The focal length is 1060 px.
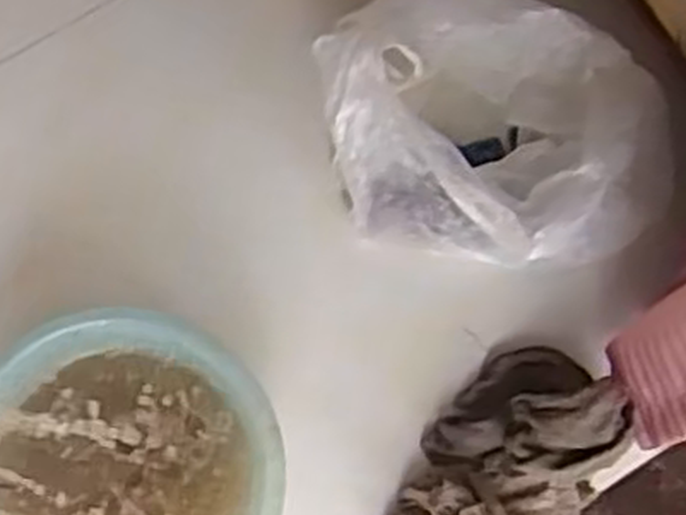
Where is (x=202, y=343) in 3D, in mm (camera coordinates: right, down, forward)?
(-137, 84, 1037)

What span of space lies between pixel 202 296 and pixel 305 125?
216 mm

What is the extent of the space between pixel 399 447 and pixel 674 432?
268 mm

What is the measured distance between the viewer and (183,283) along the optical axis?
3.665ft

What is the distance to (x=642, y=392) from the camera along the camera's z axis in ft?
3.37

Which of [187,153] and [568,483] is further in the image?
[187,153]

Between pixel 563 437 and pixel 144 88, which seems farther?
pixel 144 88

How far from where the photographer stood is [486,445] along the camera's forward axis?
1070 mm

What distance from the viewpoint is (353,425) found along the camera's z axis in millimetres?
1105

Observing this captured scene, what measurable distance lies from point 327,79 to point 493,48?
0.573ft

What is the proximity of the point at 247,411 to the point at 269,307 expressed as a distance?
14.1 centimetres

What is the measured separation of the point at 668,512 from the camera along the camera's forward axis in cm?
109.9

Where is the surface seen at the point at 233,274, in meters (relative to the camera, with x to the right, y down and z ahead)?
(-0.116, 0.018, 1.121)

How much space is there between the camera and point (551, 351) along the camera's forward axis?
1.09m

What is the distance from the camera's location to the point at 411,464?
1099 millimetres

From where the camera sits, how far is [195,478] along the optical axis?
1.02 metres

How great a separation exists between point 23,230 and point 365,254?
36.6cm

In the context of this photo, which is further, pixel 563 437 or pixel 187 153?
pixel 187 153

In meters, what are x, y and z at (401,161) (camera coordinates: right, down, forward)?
(0.058, -0.096, 1.078)

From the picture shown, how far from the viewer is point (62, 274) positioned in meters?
1.11

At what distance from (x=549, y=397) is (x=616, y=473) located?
0.11m
